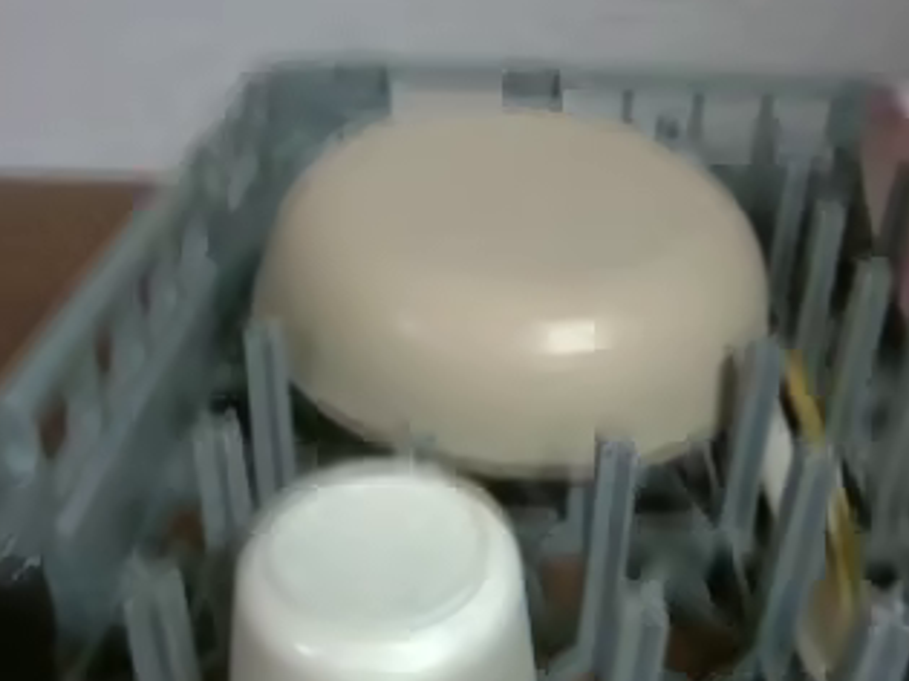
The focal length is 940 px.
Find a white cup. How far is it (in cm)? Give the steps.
Location: (379, 633)
Endpoints: (232, 623), (529, 623)
Span in the image = 529 − 232 = 297 px
True span ≈ 5.8 cm
Depth = focal length × true span / span in the image = 940 × 5.8 / 297 = 18.4 cm
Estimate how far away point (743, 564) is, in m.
0.317
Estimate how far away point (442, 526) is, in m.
0.196
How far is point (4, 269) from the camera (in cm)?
51.3
